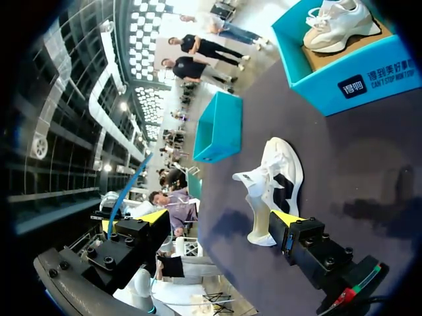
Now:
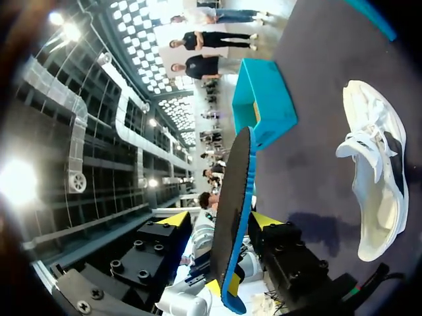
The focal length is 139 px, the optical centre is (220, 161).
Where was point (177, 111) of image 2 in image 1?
[150, 102]
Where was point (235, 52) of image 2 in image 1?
[223, 66]
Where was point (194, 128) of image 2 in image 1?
[161, 123]
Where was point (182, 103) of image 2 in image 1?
[157, 96]
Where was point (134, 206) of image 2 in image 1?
[85, 187]
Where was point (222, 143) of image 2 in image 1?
[182, 145]
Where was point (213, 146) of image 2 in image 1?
[173, 146]
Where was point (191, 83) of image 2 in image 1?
[172, 79]
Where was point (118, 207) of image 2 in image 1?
[70, 184]
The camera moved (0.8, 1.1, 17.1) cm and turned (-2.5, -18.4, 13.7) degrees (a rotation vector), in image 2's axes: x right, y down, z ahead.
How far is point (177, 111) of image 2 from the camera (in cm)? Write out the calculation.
Match in image 1: (150, 102)
Lens distortion: too large to triangulate
Depth ≈ 676.3 cm
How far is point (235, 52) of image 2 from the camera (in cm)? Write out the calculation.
Match in image 1: (223, 66)
Lens distortion: too large to triangulate
Depth ≈ 323.3 cm
